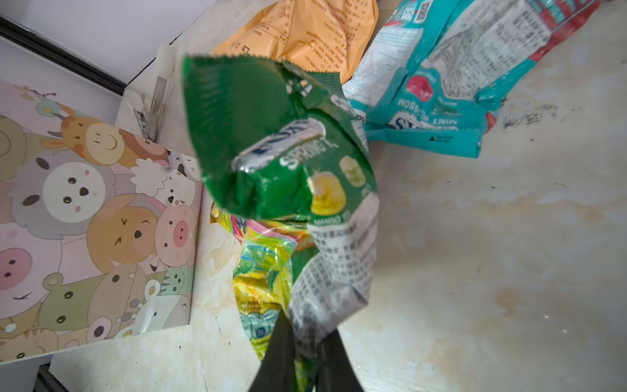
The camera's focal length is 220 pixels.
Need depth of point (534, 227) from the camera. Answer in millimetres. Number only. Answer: 126
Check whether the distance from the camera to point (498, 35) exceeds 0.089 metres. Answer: Yep.
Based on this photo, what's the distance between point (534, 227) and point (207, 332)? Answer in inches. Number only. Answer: 11.9
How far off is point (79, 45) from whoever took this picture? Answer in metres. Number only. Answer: 0.608
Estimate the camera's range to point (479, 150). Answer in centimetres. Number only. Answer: 11.2
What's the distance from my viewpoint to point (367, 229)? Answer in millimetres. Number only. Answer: 68
